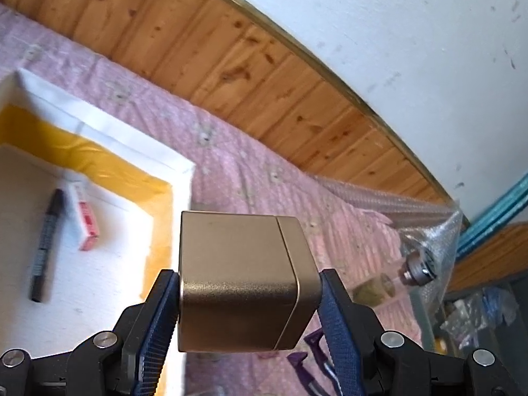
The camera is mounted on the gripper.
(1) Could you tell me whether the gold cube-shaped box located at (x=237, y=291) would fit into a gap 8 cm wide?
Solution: Yes
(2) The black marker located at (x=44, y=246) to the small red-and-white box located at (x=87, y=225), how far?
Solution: Close to 5.4 cm.
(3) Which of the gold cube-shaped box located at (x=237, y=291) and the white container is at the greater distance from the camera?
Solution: I think the white container.
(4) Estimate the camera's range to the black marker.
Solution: Its depth is about 28.8 cm.
